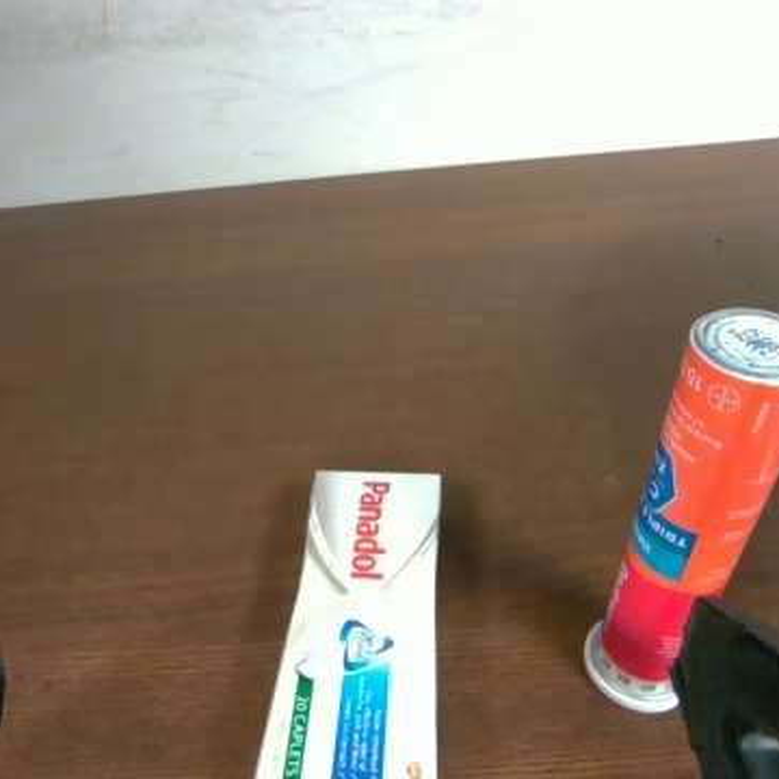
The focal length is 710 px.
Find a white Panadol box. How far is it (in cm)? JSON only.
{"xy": [351, 721], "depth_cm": 20.3}
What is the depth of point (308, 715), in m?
0.207
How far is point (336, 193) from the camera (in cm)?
56.1
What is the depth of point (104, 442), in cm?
35.2
